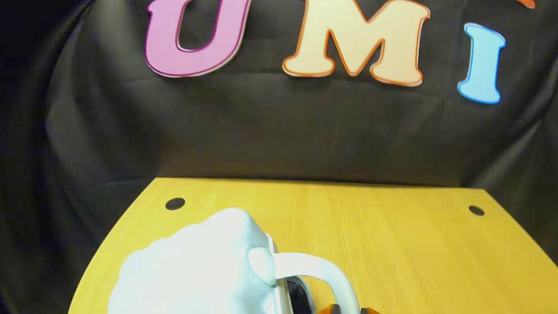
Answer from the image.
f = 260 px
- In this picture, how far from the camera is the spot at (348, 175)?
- Around 0.677 m.
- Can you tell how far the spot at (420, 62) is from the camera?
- Around 0.502 m.
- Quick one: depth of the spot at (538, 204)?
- Around 0.486 m.
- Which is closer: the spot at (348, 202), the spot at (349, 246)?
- The spot at (349, 246).
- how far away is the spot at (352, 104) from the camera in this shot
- Around 0.570 m.
